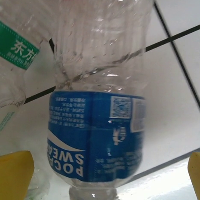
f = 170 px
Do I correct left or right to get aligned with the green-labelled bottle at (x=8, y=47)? left
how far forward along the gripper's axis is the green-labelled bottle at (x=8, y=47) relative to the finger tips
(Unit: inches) 1.7in
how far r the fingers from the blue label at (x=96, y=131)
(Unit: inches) 0.8in
